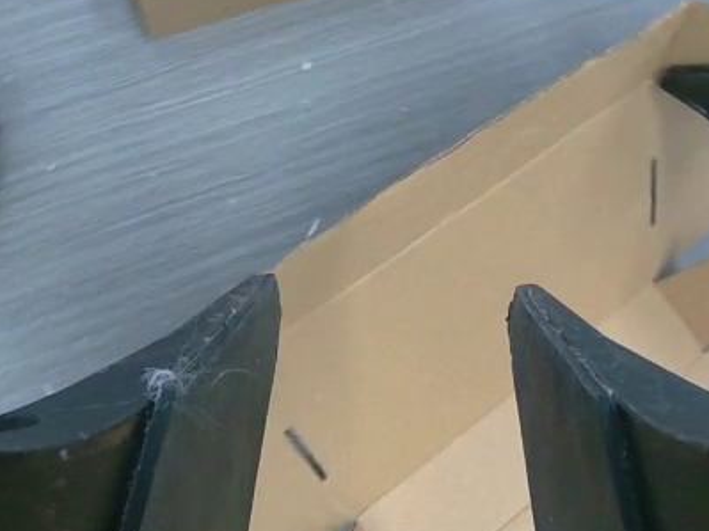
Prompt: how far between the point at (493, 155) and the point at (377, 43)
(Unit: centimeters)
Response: I get 23.4 cm.

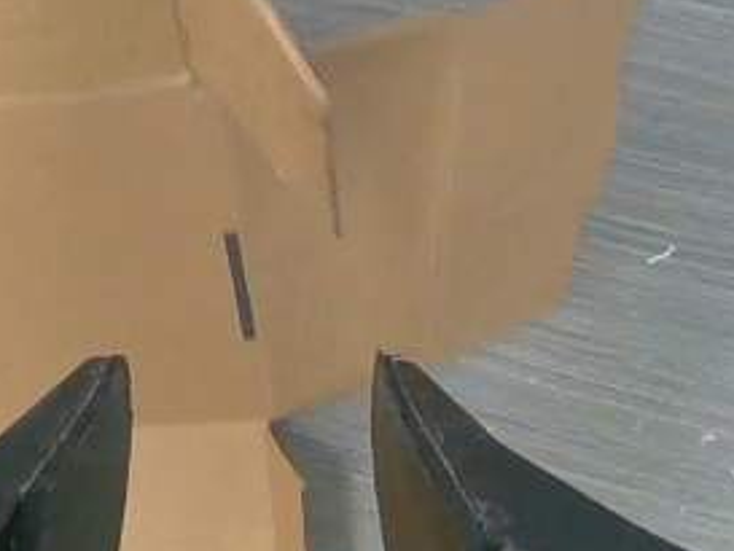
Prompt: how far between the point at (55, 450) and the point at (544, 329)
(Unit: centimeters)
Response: I get 34.3 cm.

